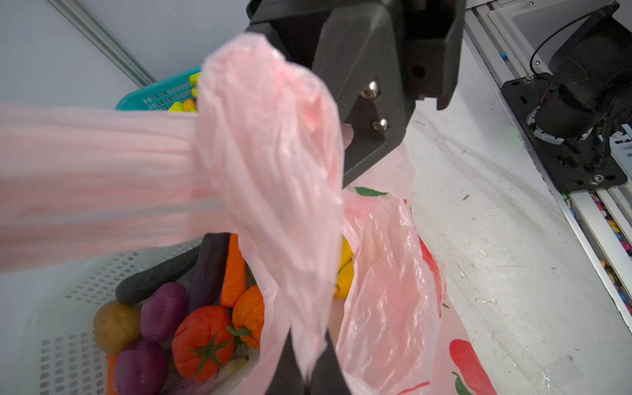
Could you tell me how far apart point [219, 339] and point [429, 84] really are?
Options: 22 cm | 50 cm | 14 cm | 33 cm
Answer:
33 cm
Need depth of point [385, 147] from the camera.
Options: 16 cm | 32 cm | 23 cm | 11 cm
Answer:
11 cm
how far away is point [558, 149] from the camera in this shot
Options: 56 cm | 32 cm
Answer:
32 cm
what depth is point [468, 216] at
Options: 107 cm | 59 cm | 18 cm | 32 cm
Answer:
32 cm
